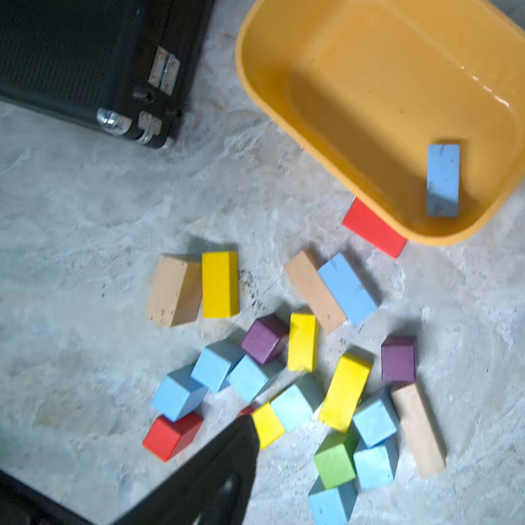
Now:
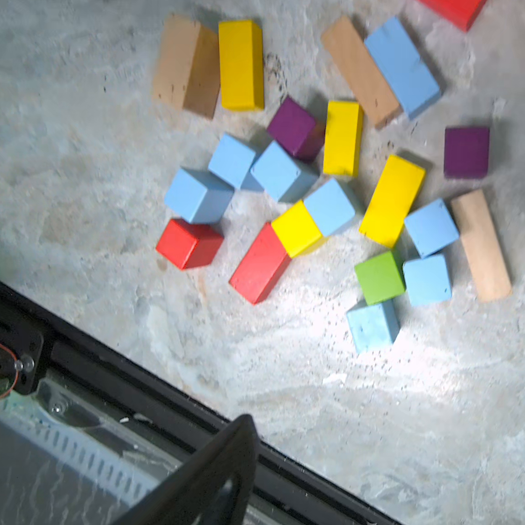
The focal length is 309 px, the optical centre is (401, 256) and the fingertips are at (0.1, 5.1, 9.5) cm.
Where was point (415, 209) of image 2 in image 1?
[362, 403]
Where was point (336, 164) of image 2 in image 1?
[298, 363]
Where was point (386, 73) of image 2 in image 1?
[336, 295]
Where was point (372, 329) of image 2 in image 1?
[330, 511]
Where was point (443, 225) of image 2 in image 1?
[383, 422]
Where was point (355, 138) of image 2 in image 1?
[313, 343]
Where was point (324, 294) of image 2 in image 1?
[291, 467]
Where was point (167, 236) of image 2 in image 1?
[154, 432]
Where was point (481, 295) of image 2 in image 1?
[421, 468]
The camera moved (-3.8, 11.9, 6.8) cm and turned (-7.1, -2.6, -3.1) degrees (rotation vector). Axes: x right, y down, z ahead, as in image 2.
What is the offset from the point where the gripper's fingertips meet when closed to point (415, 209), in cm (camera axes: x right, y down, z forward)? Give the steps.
Match in image 1: (362, 403)
Lens distortion: small, but non-square pixels can throw off triangulation
Estimated depth ≈ 24.3 cm
Right of the camera ≈ 1.1 cm
Down from the camera ≈ -3.4 cm
Offset = (right, down, depth) - fingertips = (1.1, -3.4, 24.3) - (0.1, 5.1, 9.5) = (1.0, -8.5, 14.8) cm
If I closed now, would that point be between the fingertips? no
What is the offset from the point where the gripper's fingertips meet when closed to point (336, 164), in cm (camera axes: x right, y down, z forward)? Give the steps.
Match in image 1: (298, 363)
Lens distortion: small, but non-square pixels can throw off triangulation
Estimated depth ≈ 23.7 cm
Right of the camera ≈ -5.1 cm
Down from the camera ≈ -6.6 cm
Offset = (right, down, depth) - fingertips = (-5.1, -6.6, 23.7) - (0.1, 5.1, 9.5) = (-5.2, -11.7, 14.2) cm
If I closed now, would that point be between the fingertips? no
